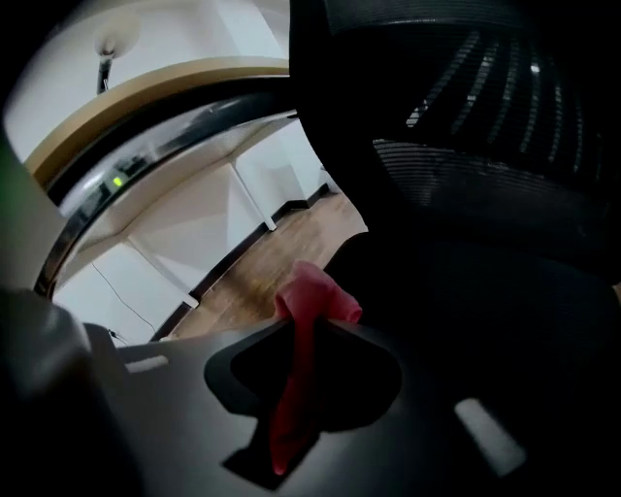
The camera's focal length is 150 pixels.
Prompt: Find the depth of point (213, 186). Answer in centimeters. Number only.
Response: 92.5

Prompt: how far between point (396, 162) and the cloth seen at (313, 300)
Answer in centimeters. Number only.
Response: 13.7

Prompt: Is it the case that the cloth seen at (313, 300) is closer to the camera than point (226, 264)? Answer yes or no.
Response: Yes.

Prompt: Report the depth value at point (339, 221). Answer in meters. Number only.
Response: 1.088

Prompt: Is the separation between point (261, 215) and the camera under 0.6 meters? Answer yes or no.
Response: No.

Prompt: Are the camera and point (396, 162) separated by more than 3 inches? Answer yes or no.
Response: Yes.

